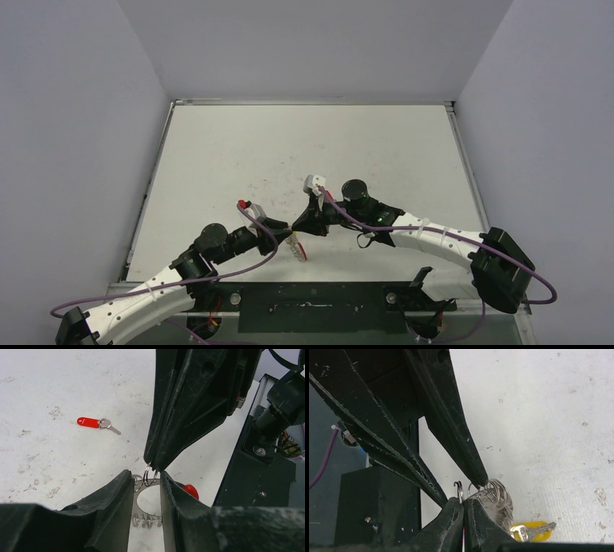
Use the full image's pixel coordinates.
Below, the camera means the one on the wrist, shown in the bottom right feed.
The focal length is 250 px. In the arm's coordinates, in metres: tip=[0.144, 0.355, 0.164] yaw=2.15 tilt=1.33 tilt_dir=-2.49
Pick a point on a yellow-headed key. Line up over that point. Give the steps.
Yellow-headed key: at (533, 530)
Spot straight below the gripper: (503, 546)
Error right in the picture ≈ 0.036 m
Error up in the picture ≈ 0.016 m
Picture right, in the arm's axes = (cos(yaw), sin(yaw)) = (cos(2.15), sin(2.15)) = (-0.547, 0.837)
Picture up, in the arm's axes = (-sin(yaw), cos(yaw)) = (-0.837, -0.547)
Move = error right × picture right + error up × picture up = 0.036 × (-0.547, 0.837) + 0.016 × (-0.837, -0.547) = (-0.033, 0.021) m
Target = tip + move = (0.144, 0.355) + (-0.033, 0.021) = (0.111, 0.376) m
Length of the move = √((-0.033)² + 0.021²) = 0.039 m
Lined up before moving (within 0.02 m)? 0.039 ≥ 0.02, so no
